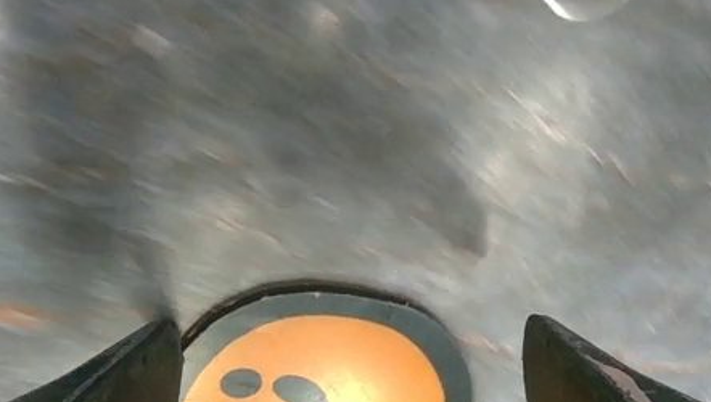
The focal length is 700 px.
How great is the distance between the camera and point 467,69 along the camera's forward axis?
0.426 feet

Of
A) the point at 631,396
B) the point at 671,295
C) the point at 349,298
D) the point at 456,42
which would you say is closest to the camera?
the point at 631,396

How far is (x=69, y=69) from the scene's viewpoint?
0.375ft

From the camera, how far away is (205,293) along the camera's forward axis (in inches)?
5.71

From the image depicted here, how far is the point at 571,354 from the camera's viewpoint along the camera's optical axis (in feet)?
0.380

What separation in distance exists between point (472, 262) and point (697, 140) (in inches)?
2.17

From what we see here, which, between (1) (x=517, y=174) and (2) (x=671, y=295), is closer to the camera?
(1) (x=517, y=174)

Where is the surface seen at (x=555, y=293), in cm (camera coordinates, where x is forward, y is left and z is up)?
(16.8, -4.9, -2.3)

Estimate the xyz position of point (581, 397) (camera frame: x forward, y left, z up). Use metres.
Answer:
(0.107, -0.035, -0.031)

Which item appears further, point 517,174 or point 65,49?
point 517,174

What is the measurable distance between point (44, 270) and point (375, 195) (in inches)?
2.61

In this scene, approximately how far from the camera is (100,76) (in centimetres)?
11.6

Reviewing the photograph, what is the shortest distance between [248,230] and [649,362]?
0.122 metres

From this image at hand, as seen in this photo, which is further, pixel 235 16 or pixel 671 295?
pixel 671 295

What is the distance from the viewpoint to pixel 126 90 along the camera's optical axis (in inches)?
4.66

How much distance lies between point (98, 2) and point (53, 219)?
1.65 inches

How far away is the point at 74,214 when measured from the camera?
5.07 inches

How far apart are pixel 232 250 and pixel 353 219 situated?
0.083 ft

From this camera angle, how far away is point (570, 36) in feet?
0.428

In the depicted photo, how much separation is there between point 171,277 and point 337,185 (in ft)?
0.127

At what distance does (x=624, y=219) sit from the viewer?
15.9 centimetres

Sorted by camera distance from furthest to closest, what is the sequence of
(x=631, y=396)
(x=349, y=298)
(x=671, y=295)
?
(x=671, y=295), (x=349, y=298), (x=631, y=396)

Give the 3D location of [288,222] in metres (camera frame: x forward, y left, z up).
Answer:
(0.140, 0.013, -0.005)
